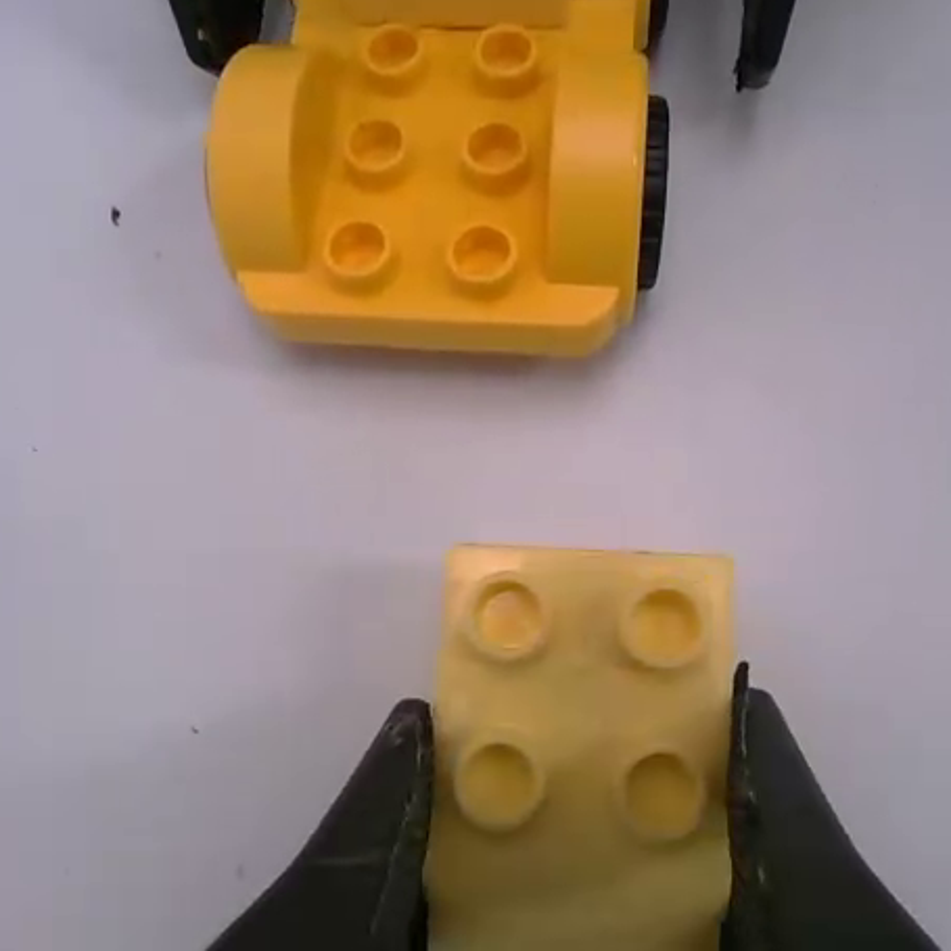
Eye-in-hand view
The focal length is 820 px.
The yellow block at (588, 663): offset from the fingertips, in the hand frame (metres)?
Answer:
0.004 right, 0.018 up, 0.006 back
